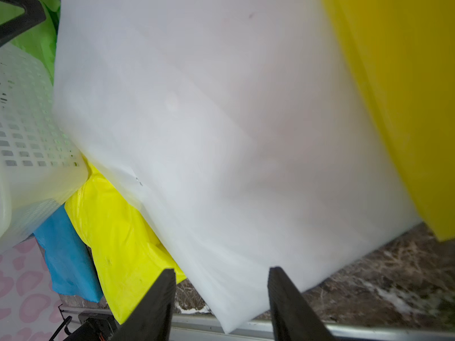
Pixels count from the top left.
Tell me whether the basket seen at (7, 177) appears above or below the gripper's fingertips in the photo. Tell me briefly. In the photo, the basket seen at (7, 177) is above the gripper's fingertips.
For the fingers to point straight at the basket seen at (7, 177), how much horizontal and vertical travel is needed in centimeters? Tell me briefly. It needs 19.1 cm to the left and 0.6 cm up.
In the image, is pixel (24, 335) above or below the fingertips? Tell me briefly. In the image, pixel (24, 335) is below the fingertips.
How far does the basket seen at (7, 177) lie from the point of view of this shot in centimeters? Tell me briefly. It's 17.2 cm away.
